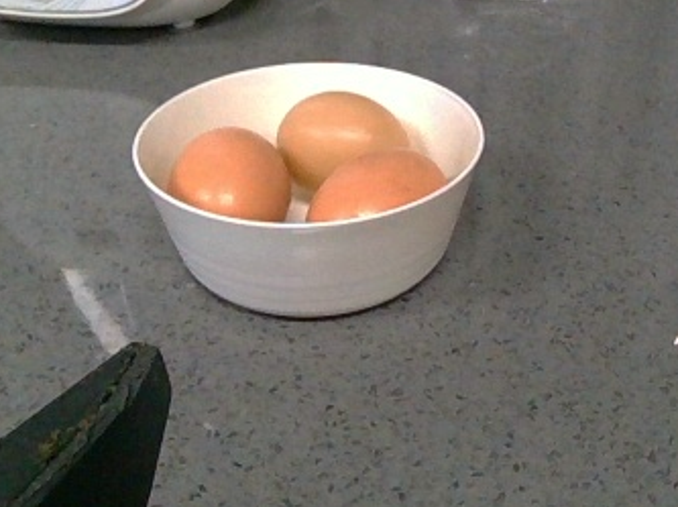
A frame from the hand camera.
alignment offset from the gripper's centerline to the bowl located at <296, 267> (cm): left by 4.4 / down by 7.3
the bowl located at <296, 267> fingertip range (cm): 14.9
